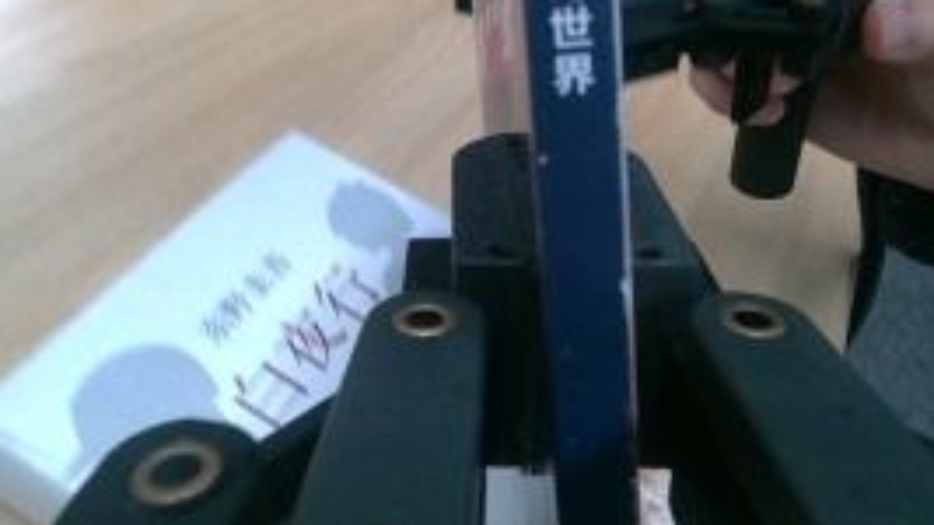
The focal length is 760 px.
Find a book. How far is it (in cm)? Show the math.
Location: (218, 334)
Endpoints: (23, 509), (396, 186)
Size in the image = sqrt((396 - 23)^2 + (509 - 186)^2) = 493 px
Real size ≈ 15.1 cm
Depth = focal length * real size / size in the image = 760 * 15.1 / 493 = 23.3 cm
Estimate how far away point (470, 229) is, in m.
0.084
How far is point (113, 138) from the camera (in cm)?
31.6
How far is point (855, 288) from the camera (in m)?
0.378
